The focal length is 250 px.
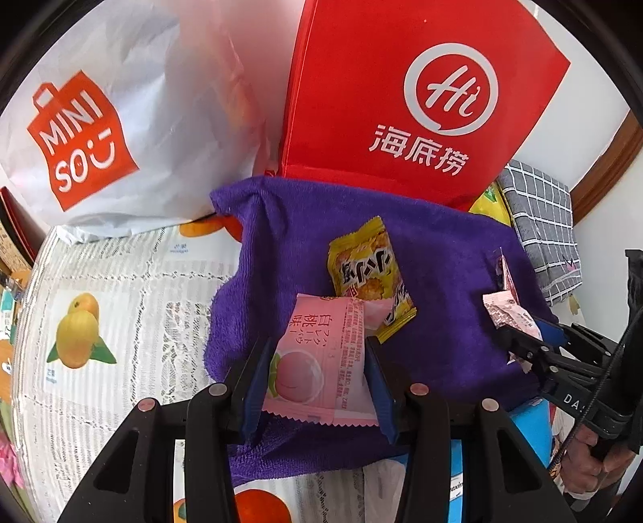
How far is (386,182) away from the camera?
0.208 meters

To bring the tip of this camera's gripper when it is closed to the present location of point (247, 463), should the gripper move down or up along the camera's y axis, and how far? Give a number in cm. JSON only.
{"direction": "down", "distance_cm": 5.1}

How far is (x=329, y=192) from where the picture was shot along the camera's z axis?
203mm

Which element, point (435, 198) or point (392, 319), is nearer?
point (392, 319)

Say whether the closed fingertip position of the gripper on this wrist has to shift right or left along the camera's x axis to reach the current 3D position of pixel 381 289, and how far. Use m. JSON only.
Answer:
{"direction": "right", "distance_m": 0.040}

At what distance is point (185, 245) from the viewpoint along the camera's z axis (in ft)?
0.602

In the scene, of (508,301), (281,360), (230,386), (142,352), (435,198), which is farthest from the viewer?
(435,198)

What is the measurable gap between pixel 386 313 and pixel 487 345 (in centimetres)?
15.5

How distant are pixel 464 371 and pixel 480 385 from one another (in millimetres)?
24

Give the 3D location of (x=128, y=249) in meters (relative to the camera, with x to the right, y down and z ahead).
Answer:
(-0.166, -0.026, 0.170)

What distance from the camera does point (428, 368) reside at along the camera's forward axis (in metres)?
0.171

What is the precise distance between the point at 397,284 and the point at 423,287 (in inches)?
2.58

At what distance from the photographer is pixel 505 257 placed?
0.242 metres

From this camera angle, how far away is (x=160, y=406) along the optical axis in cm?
6.6

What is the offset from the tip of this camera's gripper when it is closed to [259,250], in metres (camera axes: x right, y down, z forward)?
(-0.039, -0.054, 0.034)

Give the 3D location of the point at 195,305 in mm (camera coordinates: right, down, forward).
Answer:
(-86, 18, 160)

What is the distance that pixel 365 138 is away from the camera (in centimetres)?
16.8

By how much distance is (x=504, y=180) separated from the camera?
0.829 ft

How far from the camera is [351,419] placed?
9.1cm

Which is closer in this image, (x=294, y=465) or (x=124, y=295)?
(x=294, y=465)

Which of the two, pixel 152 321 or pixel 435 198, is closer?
pixel 152 321

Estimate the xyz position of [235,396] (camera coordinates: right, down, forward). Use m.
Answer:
(-0.027, 0.038, 0.072)

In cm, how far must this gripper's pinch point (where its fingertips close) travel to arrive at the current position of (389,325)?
6.6

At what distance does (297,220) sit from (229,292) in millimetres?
95

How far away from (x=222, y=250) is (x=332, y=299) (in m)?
0.111

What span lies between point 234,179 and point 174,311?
11.4cm

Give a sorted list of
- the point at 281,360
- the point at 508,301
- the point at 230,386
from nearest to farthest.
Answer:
the point at 230,386
the point at 281,360
the point at 508,301
